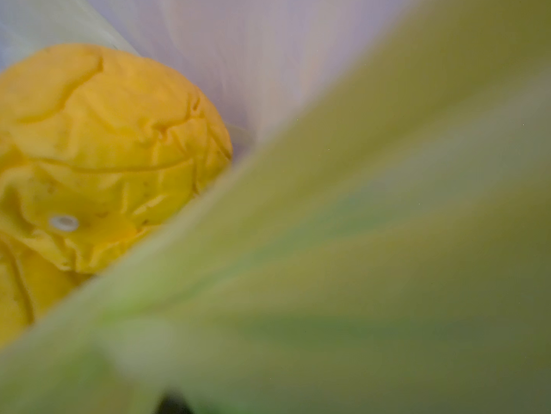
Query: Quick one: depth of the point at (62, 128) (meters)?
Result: 0.070 meters
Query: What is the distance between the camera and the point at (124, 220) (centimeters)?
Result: 6.7 centimeters
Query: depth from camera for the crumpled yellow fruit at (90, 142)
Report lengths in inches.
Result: 2.7 inches
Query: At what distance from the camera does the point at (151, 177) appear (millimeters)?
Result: 68 millimeters
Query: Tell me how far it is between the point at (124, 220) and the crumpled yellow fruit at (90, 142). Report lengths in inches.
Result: 0.8 inches
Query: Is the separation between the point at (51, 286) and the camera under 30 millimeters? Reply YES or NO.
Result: NO
